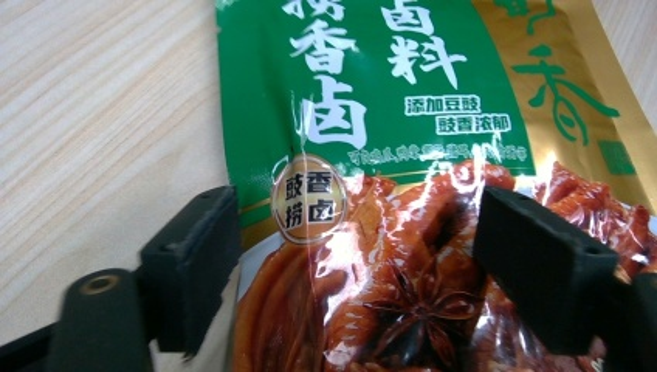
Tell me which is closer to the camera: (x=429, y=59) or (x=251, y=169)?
(x=251, y=169)

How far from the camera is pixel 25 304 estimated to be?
0.097m

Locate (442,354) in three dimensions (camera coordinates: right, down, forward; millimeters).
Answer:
(27, 40, 80)

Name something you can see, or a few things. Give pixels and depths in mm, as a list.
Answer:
- pouch (388, 93): 113 mm

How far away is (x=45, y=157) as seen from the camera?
0.368ft

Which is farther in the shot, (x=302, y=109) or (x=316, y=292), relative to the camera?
(x=302, y=109)

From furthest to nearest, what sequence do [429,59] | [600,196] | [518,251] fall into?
[429,59] > [600,196] > [518,251]

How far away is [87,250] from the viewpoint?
0.103 meters

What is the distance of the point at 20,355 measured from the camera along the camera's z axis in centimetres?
5.5

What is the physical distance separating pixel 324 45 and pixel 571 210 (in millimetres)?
91

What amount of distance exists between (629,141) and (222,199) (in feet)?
0.470

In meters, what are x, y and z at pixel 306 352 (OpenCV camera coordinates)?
(-0.005, 0.038, 0.076)

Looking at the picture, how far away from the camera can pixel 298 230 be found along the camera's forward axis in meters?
0.093

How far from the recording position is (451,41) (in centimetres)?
12.5

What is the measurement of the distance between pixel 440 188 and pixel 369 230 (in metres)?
0.023

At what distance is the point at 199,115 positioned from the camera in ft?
0.399

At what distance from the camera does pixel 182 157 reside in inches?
4.55
